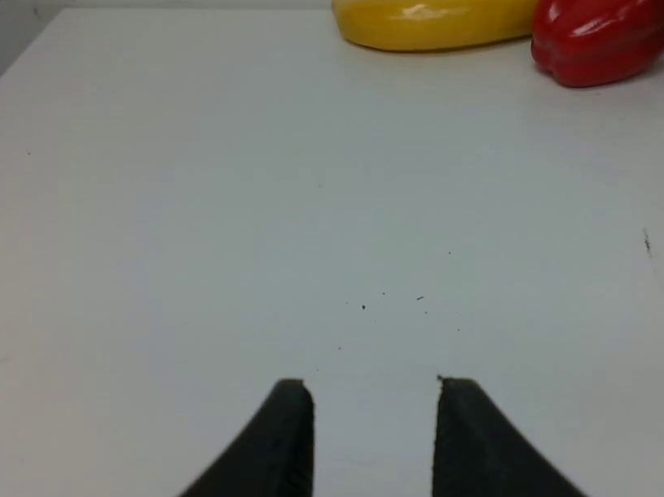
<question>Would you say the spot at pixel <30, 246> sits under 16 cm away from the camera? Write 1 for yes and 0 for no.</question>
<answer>0</answer>
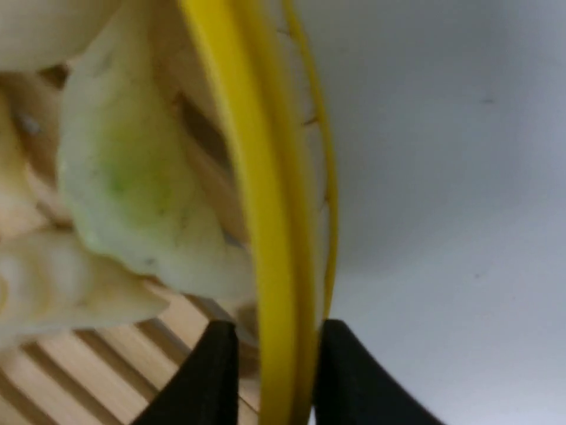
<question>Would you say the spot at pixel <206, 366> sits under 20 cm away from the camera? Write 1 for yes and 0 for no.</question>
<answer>1</answer>
